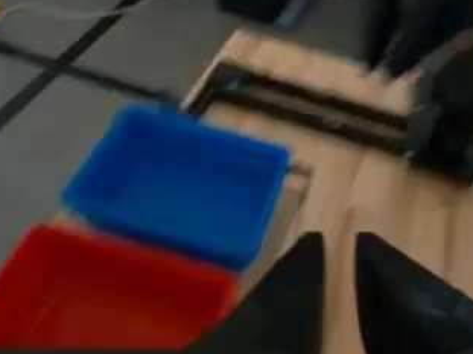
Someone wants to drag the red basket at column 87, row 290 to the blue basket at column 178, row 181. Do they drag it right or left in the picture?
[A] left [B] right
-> [B]
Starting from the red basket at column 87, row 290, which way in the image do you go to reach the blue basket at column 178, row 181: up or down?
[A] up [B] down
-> [A]
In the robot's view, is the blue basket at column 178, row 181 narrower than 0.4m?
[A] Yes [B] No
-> [A]
